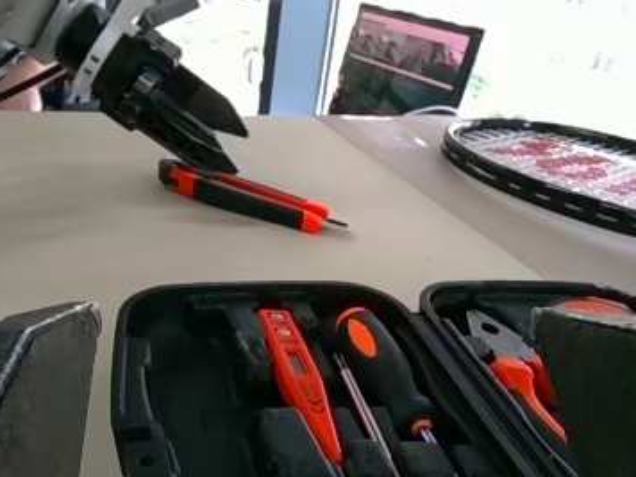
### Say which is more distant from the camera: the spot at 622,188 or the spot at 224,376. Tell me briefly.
The spot at 622,188, by depth.

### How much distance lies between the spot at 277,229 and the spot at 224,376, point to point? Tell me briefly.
About 181mm, straight-line.

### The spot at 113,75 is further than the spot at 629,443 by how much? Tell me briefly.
368mm more distance.

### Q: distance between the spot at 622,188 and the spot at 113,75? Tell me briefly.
That's roughly 391mm.

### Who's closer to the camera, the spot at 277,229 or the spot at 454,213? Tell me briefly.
Should be the spot at 277,229.

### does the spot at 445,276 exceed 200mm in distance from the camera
yes

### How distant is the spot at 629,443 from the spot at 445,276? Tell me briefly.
They're about 360mm apart.

